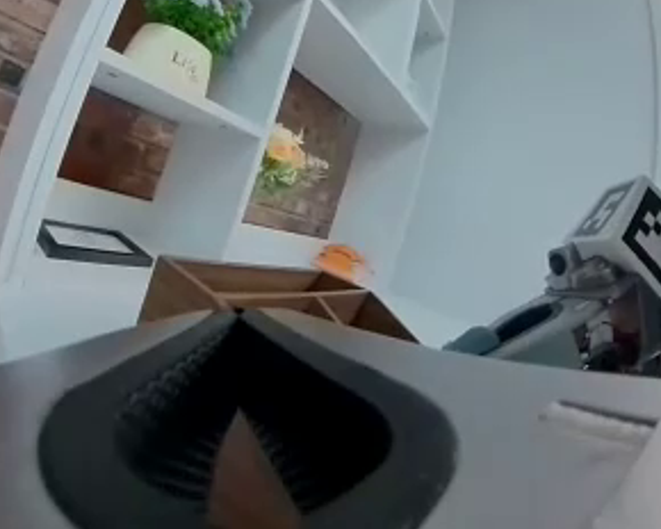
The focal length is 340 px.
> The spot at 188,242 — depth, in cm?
about 52.5 centimetres
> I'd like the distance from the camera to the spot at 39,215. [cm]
about 25.4 centimetres
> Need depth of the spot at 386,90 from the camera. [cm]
about 80.4 centimetres
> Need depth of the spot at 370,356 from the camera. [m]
about 0.084 metres
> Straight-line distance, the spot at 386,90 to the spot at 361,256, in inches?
about 21.0 inches
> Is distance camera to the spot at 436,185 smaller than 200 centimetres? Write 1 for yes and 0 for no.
1
